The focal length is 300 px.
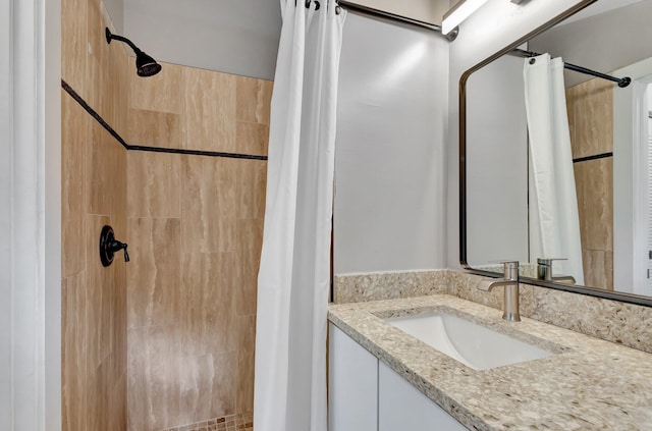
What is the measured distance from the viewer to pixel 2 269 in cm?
58

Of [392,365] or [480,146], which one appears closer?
[392,365]

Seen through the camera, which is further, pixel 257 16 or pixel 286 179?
pixel 257 16

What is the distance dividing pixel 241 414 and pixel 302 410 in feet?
1.71

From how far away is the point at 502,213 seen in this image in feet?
3.93

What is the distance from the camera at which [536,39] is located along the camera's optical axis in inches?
40.8

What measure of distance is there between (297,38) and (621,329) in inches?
54.5

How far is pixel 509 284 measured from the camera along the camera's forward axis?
3.29 feet

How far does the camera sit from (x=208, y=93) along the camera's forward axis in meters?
1.47

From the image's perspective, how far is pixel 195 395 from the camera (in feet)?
4.71

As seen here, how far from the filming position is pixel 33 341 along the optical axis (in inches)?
23.6

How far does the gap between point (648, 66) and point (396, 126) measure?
2.49ft

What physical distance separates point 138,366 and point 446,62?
2.01 metres

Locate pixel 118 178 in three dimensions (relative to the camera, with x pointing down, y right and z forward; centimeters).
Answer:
(-15, -85, 121)

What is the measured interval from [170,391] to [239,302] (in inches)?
19.6

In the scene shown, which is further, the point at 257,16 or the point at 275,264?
the point at 257,16

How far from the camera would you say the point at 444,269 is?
1406 mm

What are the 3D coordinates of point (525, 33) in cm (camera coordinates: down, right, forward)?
(-67, 73, 109)

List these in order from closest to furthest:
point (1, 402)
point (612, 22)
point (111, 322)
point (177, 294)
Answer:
1. point (1, 402)
2. point (612, 22)
3. point (111, 322)
4. point (177, 294)

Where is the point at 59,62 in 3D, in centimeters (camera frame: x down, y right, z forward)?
(-36, -62, 70)

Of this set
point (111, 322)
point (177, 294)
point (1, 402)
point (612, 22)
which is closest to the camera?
point (1, 402)

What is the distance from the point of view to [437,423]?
60 centimetres

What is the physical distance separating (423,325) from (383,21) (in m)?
1.30
